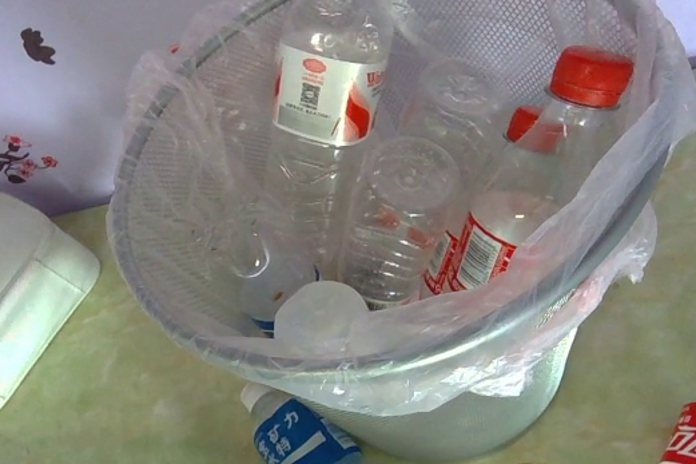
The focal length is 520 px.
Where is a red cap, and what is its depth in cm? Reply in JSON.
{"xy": [589, 75], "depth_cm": 21.7}
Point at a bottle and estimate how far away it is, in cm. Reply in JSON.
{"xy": [337, 31], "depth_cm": 29.6}
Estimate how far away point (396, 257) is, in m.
0.343
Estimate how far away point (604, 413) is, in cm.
39.9
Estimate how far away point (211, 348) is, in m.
0.207
